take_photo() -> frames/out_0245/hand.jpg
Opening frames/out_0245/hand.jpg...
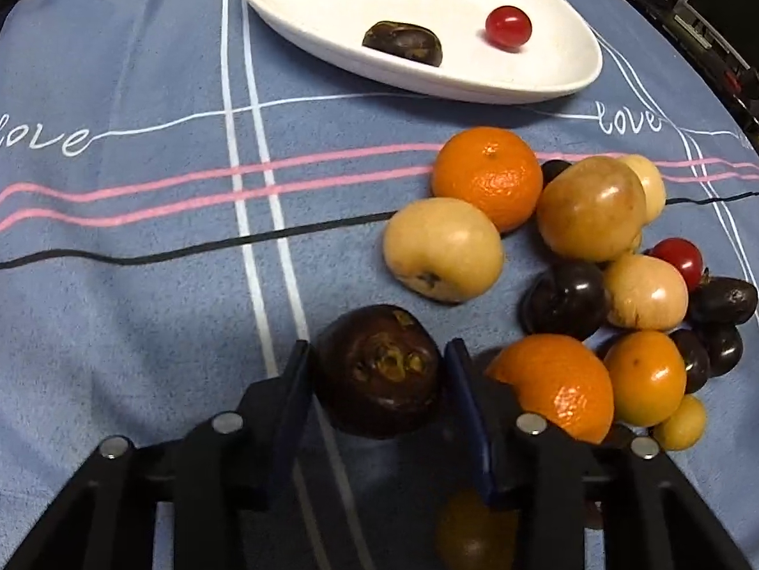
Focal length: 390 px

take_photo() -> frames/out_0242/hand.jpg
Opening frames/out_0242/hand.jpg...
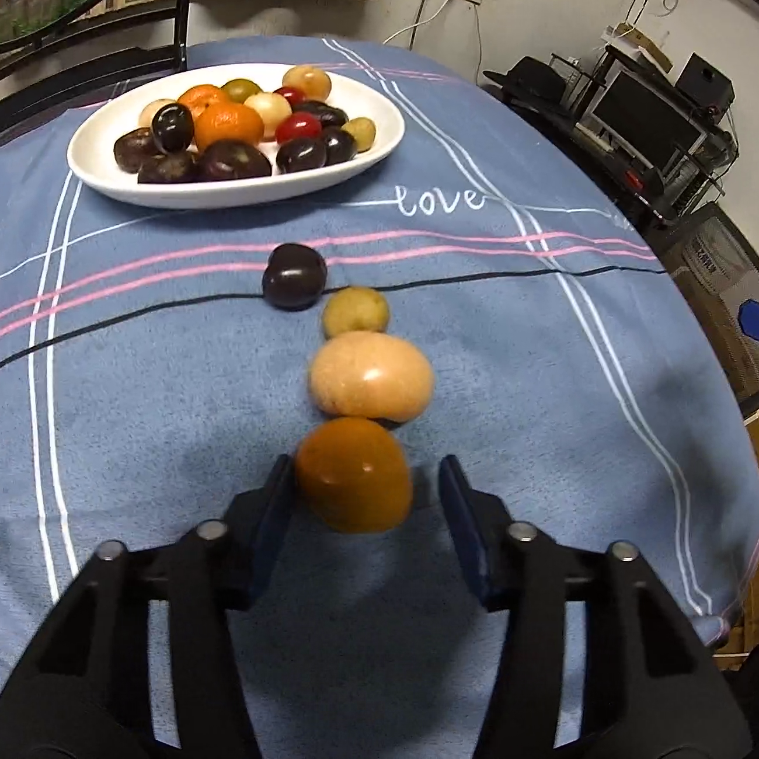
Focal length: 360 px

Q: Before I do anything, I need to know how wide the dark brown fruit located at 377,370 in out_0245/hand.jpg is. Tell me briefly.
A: Probably around 35 millimetres.
